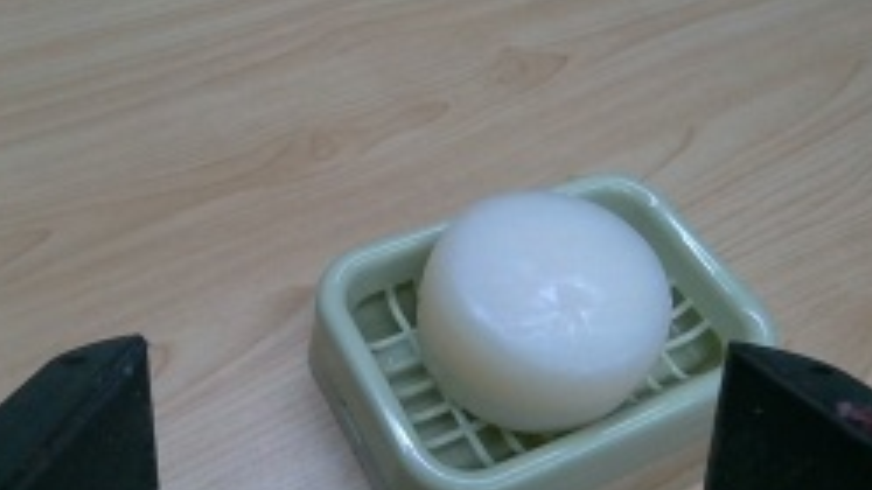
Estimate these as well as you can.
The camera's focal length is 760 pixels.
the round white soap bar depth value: 19.4 centimeters
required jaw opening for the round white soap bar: 6.6 centimeters
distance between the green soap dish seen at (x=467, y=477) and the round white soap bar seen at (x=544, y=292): 5.1 centimeters
